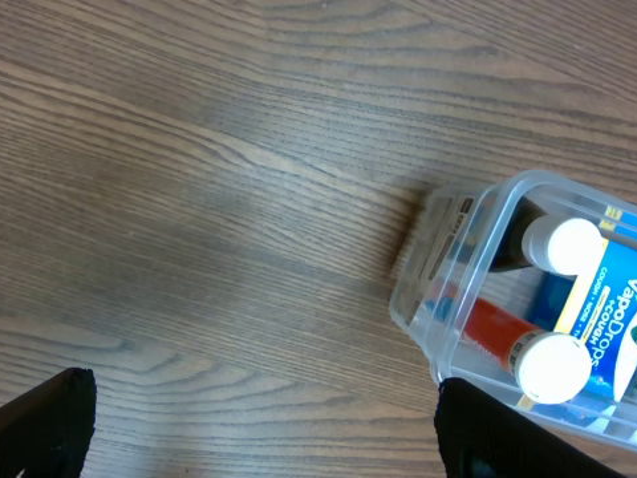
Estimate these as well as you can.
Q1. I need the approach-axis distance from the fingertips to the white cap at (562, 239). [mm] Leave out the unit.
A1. 120

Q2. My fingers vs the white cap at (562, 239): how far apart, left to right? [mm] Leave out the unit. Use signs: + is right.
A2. 148

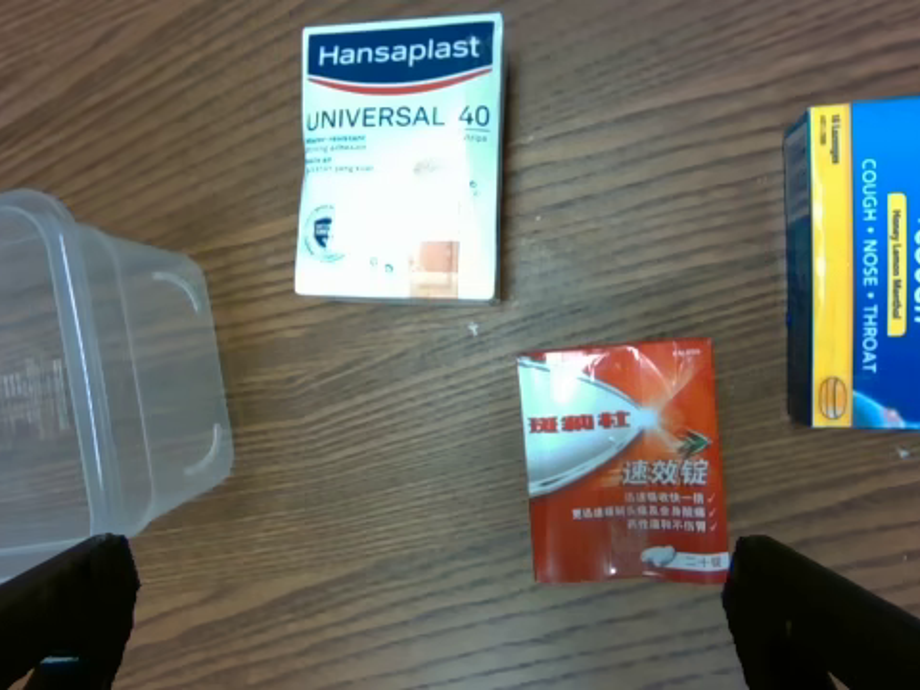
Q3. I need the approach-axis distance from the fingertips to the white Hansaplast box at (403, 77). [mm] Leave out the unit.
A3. 183

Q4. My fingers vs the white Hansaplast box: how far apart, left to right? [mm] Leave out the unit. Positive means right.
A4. -8

